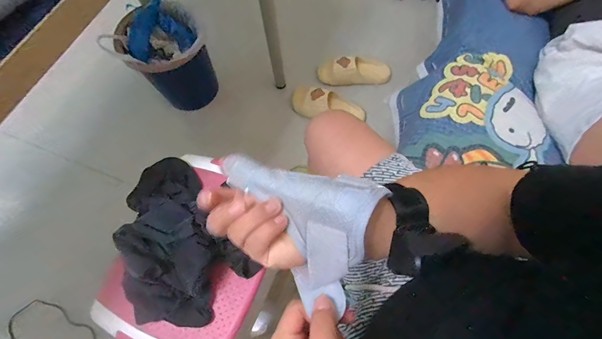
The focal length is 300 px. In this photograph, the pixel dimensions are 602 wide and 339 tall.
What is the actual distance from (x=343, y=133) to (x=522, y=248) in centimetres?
32.7

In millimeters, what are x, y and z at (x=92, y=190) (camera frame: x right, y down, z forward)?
(-761, 78, 1111)

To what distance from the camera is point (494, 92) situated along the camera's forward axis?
604 millimetres

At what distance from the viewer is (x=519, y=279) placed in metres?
0.291

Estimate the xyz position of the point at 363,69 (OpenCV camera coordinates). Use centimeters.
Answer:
(24.4, -39.1, 116.7)

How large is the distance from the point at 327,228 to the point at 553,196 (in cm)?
24.8

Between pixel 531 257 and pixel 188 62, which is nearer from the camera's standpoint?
pixel 531 257

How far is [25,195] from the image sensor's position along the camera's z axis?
98.4 centimetres

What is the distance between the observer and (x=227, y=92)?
4.387 ft

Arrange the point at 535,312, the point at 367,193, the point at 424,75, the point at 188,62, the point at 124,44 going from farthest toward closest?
the point at 188,62 > the point at 124,44 > the point at 424,75 > the point at 535,312 > the point at 367,193

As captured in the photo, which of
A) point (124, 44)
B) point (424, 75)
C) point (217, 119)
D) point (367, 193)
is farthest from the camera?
point (217, 119)

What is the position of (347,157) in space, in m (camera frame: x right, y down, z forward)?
(0.083, -0.022, 0.528)

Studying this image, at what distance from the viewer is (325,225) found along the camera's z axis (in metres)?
0.248

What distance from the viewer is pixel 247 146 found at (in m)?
1.416

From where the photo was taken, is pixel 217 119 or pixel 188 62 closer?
pixel 188 62

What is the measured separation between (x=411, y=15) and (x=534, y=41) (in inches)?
29.62

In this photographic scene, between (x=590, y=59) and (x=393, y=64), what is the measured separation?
1.011 m

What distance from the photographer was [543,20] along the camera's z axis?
700mm

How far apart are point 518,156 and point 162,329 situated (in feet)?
2.197

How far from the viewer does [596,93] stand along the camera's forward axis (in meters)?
0.575

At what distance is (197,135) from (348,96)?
68.9cm

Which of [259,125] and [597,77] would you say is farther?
[259,125]

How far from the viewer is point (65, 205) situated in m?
1.068
